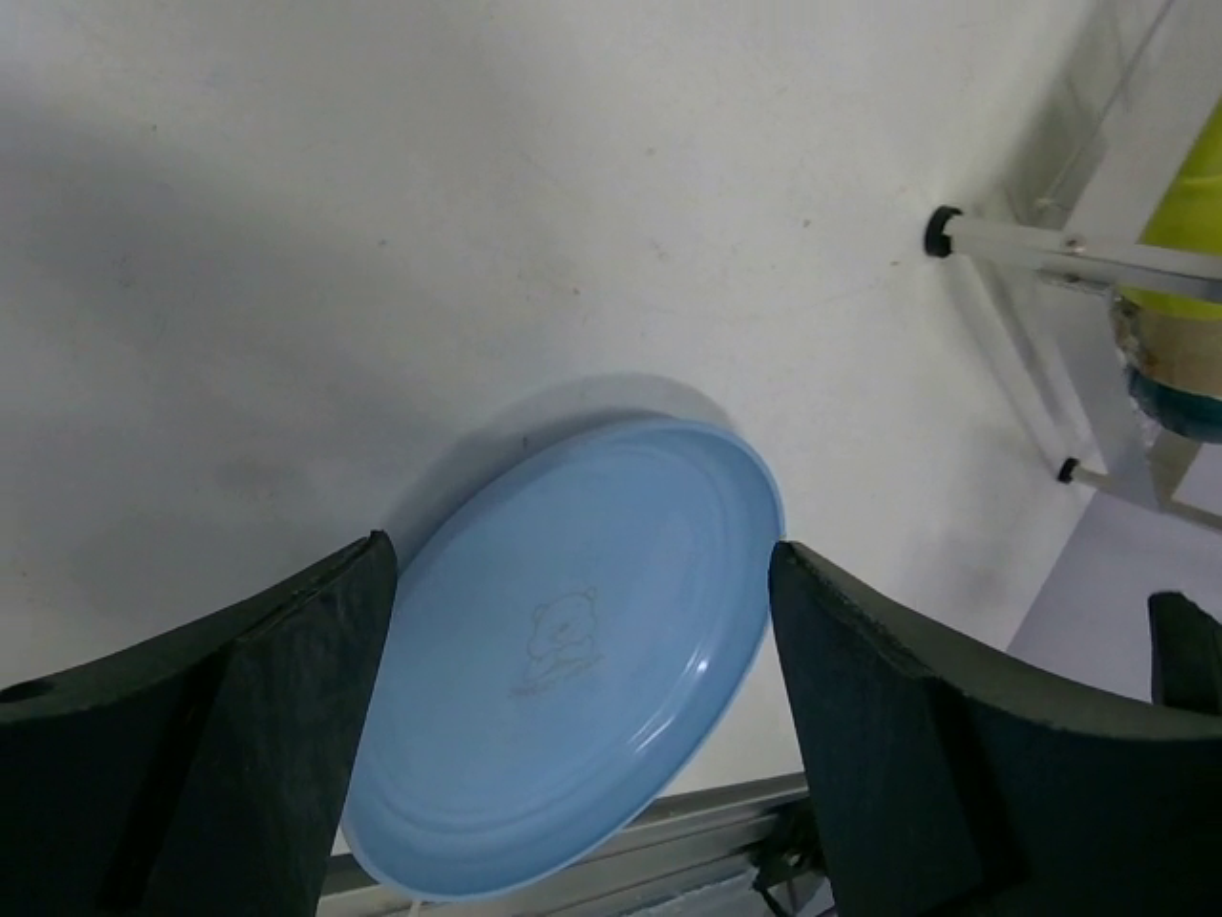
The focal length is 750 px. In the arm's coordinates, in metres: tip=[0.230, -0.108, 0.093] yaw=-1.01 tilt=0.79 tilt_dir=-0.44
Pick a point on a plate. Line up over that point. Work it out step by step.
Plate: at (579, 621)
Spot straight below the gripper: (386, 410)
Gap right in the image ≈ 0.064 m
Gap up in the image ≈ -0.106 m
Image right, in the arm's axes = (cos(yaw), sin(yaw)) = (cos(-1.01), sin(-1.01)) = (0.532, -0.847)
Image up, in the arm's axes = (-sin(yaw), cos(yaw)) = (0.847, 0.532)
Move = gap right · image right + gap up · image up = 0.064 · (0.532, -0.847) + (-0.106) · (0.847, 0.532) = (-0.056, -0.111) m
Target = tip + move = (0.230, -0.108) + (-0.056, -0.111) = (0.174, -0.219) m
Distance to move = √((-0.056)² + (-0.111)²) = 0.124 m
Lined up before moving (within 0.02 m)? 0.124 ≥ 0.02, so no
